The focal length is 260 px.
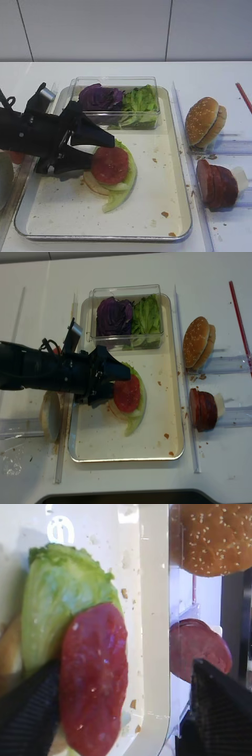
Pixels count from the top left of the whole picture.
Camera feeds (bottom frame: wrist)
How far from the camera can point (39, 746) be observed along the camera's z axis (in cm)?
9.3

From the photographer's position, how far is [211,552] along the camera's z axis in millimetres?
230

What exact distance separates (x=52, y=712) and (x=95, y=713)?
25 mm

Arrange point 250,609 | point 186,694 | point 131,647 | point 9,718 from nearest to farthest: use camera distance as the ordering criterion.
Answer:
point 9,718 → point 131,647 → point 186,694 → point 250,609

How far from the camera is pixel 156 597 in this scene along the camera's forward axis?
23.8cm

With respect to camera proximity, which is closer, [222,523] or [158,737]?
[222,523]

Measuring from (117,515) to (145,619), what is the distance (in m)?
0.095

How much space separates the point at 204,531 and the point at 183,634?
0.319 feet

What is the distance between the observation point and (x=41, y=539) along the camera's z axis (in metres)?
0.131

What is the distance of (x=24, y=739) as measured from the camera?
79 mm

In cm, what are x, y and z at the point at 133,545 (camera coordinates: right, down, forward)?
(0.6, -7.0, 21.7)

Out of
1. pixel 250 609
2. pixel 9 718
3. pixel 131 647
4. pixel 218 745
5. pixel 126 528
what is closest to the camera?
pixel 9 718

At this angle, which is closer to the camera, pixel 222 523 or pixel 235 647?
pixel 222 523

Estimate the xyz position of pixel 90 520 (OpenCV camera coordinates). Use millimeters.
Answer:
(-23, -69, 164)

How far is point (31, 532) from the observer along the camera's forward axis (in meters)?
0.126

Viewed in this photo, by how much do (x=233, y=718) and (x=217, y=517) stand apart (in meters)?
0.192

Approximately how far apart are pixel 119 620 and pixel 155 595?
10.9 centimetres

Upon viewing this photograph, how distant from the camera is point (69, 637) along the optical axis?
0.112 metres

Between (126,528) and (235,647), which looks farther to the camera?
(235,647)

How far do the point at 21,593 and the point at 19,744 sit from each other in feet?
0.234

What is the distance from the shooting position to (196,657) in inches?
10.34

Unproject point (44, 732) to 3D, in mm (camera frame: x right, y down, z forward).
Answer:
(-29, 37, 97)

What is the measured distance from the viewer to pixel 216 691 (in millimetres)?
93
